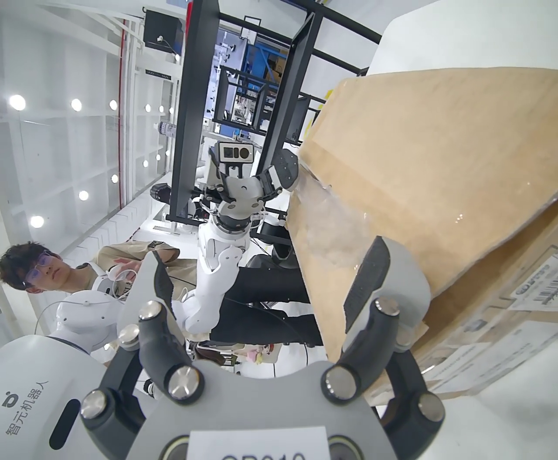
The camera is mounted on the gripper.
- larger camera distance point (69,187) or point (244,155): point (69,187)
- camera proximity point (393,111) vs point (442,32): point (393,111)
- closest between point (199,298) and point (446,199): point (446,199)
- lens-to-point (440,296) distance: 117 millimeters
